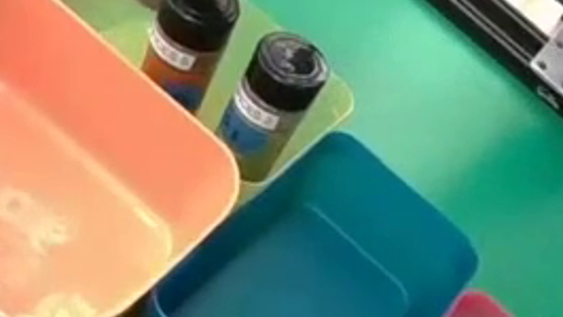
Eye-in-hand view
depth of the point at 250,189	388 mm
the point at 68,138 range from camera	434 mm
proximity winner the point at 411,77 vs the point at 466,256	The point at 466,256
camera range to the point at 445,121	606 mm
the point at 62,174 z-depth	420 mm
